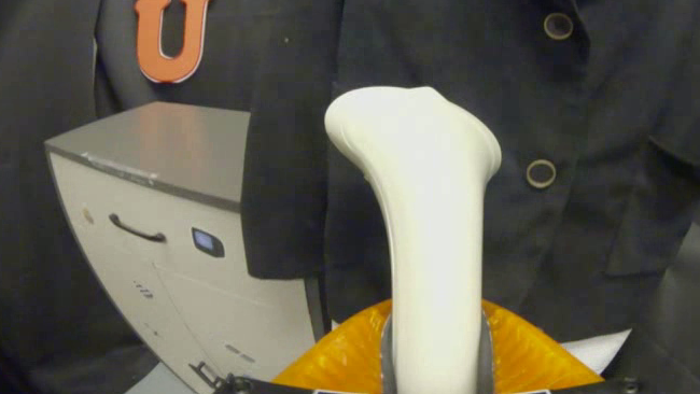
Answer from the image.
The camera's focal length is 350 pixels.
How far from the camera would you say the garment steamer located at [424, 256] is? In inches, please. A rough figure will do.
I'd estimate 4 inches.

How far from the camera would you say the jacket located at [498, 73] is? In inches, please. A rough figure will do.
I'd estimate 8 inches.

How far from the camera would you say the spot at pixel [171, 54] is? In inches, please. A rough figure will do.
I'd estimate 31 inches.

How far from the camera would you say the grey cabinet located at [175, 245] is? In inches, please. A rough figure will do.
I'd estimate 16 inches.

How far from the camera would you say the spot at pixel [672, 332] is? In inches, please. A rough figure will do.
I'd estimate 22 inches.

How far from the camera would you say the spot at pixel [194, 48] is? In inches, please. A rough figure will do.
I'd estimate 30 inches.

